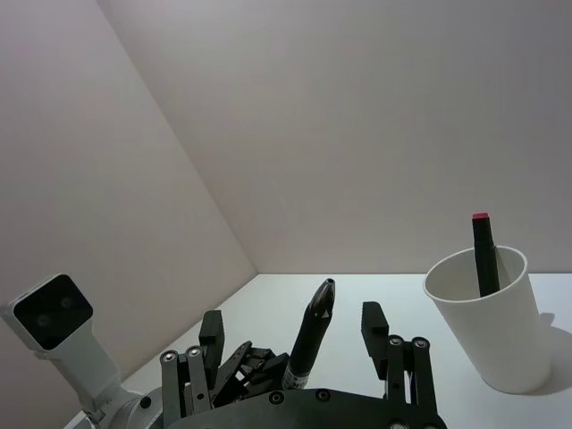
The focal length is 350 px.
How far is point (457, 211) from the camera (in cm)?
47.3
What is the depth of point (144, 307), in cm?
77.3
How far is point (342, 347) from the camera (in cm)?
50.5
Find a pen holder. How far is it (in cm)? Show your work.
Location: (497, 328)
Edge pixels: (469, 248), (502, 391)
Size in the image = sqrt((502 - 469)**2 + (391 - 248)**2) = 147 px
Real size ~ 13.2 cm
Depth = focal length * real size / size in the image = 350 * 13.2 / 147 = 31.4 cm
